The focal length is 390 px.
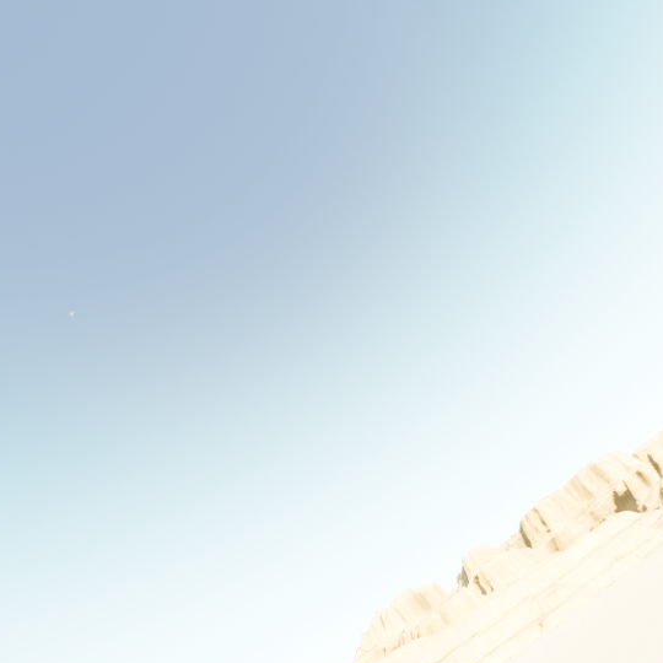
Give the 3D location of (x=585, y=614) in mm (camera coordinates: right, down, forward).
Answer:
(35649, 40074, 55050)

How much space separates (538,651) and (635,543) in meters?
37.4

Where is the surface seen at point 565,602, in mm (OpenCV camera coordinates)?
(39202, 45717, 65623)

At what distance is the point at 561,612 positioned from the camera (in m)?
64.2

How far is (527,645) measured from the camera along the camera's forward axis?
63146 millimetres

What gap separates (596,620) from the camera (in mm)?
44004

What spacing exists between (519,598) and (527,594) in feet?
5.03

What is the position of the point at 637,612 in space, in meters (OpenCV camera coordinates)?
(25.88, 23.87, 33.18)

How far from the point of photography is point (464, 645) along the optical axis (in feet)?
222

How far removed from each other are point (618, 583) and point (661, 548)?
35.0ft

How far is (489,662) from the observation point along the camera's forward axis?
63465 millimetres

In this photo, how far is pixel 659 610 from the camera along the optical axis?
93.2 ft

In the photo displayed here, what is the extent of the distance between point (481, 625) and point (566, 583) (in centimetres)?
1710

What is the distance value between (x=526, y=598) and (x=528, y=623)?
5.00 m

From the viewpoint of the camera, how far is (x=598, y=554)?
248 ft

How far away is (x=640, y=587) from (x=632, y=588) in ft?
13.4

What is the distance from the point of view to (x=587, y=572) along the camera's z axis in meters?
72.3

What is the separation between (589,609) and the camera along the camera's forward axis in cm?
5639
